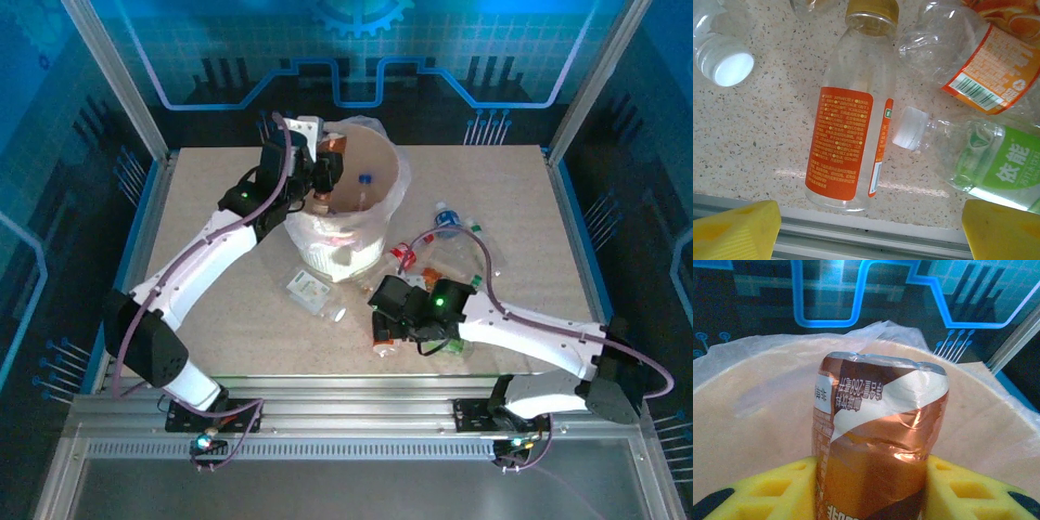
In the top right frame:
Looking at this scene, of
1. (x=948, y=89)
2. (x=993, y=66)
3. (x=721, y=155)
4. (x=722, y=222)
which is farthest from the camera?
(x=721, y=155)

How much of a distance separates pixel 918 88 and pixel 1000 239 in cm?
14.4

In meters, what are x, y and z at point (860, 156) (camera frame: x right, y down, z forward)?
(-0.005, 0.016, 0.145)

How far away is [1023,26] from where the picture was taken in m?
0.139

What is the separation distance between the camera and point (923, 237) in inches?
8.26

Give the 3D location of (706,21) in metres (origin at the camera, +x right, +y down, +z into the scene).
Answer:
(-0.137, -0.094, 0.179)

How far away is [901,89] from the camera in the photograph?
19.3cm

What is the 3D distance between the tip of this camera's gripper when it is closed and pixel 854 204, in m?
0.058

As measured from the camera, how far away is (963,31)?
0.438ft

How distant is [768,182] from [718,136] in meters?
0.071

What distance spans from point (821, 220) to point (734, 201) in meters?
0.098

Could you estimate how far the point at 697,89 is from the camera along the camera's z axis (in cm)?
21.5

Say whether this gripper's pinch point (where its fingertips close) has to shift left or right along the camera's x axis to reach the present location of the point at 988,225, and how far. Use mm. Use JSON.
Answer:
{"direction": "right", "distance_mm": 42}

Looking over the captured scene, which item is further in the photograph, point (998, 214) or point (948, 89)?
point (948, 89)

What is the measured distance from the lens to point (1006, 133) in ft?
0.455

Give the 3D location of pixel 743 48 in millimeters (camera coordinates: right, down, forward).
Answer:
(-106, -71, 179)

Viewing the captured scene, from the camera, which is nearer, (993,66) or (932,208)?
(993,66)

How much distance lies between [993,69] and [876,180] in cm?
10.6

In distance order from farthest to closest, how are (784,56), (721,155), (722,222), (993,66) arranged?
(721,155) → (784,56) → (993,66) → (722,222)

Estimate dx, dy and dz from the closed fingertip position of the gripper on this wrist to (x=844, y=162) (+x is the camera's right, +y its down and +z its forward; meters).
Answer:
(-0.017, -0.014, 0.051)

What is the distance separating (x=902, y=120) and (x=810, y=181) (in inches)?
3.10

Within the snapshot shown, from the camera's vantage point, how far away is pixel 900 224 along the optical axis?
211 mm

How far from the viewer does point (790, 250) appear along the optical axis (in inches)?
8.94

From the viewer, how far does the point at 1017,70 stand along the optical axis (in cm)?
12.9

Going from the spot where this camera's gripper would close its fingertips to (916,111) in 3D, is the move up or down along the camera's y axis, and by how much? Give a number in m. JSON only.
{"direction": "up", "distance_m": 0.050}

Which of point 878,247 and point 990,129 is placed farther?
point 878,247
